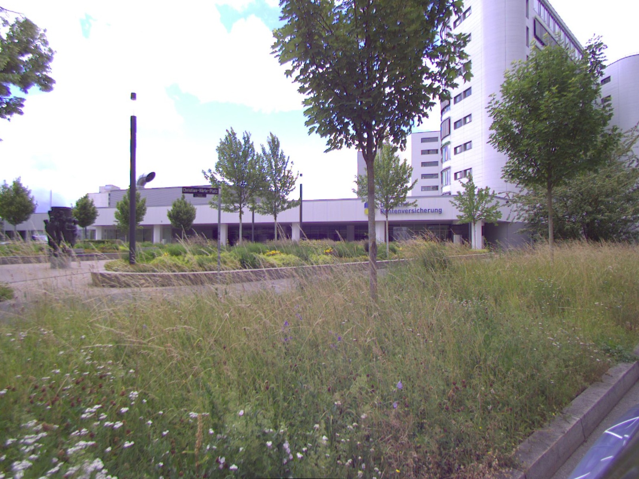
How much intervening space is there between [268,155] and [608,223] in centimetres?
1711

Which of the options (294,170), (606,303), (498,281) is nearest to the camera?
(606,303)

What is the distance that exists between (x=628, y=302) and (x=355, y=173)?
15555 mm

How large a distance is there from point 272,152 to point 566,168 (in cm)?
1573

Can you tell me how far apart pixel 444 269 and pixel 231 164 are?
1400 cm

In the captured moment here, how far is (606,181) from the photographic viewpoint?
1679cm

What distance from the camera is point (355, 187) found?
2193cm

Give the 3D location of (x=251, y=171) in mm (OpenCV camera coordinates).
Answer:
(-3646, -3520, 21104)

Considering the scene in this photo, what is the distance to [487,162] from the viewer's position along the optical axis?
47.3m

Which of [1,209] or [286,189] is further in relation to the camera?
[1,209]

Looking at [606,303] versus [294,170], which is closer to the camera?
[606,303]

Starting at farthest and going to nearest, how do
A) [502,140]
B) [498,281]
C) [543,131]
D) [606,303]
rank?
[502,140], [543,131], [498,281], [606,303]

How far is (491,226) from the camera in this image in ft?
154

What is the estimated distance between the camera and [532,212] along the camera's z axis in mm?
19524

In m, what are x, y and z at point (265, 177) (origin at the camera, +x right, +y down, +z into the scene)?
(-2.71, -2.96, 19.59)

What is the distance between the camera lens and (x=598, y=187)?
17.7 metres

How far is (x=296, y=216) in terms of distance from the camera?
1799 inches

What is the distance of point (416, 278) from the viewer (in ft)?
25.3

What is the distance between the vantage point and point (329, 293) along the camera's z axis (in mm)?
7248

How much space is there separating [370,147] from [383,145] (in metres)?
0.40

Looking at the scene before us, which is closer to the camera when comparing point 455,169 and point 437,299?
point 437,299

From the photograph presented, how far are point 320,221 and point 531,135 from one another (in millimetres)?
36636

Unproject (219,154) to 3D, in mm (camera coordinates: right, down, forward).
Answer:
(-5340, -4370, 20923)
